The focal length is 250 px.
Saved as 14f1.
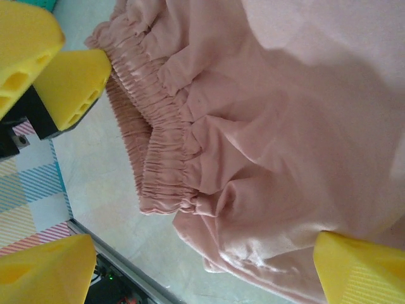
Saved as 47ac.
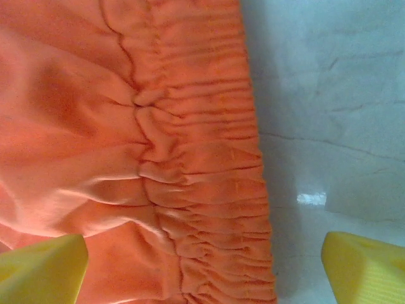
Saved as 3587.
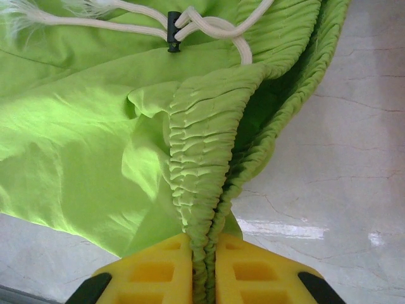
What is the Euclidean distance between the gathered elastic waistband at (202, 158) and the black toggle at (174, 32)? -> approx. 10.5 centimetres
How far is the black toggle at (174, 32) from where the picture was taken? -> approx. 15.7 centimetres
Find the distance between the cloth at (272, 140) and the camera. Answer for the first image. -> approx. 12.5 centimetres
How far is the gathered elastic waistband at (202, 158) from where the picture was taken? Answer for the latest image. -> approx. 9.0 centimetres
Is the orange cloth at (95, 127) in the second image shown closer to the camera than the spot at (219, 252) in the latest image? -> no
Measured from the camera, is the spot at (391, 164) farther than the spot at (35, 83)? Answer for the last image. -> no
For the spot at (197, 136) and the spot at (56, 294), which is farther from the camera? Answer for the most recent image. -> the spot at (56, 294)
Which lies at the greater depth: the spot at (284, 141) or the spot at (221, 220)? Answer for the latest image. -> the spot at (284, 141)
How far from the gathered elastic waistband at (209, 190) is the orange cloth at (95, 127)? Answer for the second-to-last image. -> approx. 5.1 centimetres
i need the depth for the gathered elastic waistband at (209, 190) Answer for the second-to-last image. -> approx. 9.3 centimetres
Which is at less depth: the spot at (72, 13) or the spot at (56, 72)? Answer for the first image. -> the spot at (56, 72)
